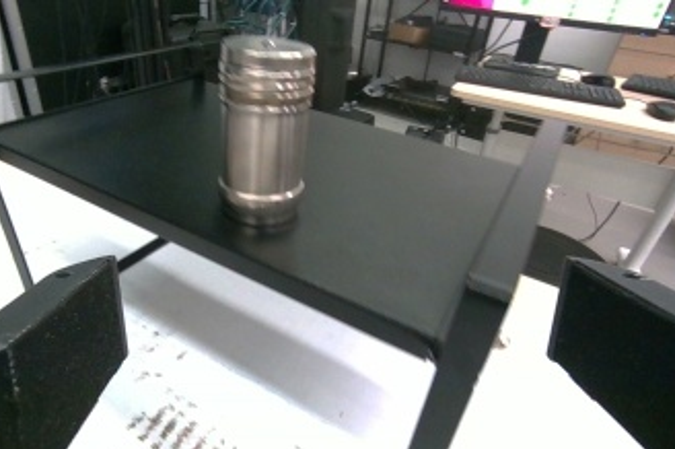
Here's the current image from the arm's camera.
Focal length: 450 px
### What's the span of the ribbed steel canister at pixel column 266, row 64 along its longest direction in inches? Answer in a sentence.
The overall length of the ribbed steel canister at pixel column 266, row 64 works out to 3.2 in.

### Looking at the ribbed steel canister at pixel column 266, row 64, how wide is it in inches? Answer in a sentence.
From the image, the width of the ribbed steel canister at pixel column 266, row 64 is estimated at 1.5 in.

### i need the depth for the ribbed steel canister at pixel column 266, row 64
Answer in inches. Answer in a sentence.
The distance between the lens and the ribbed steel canister at pixel column 266, row 64 is 7.0 in.

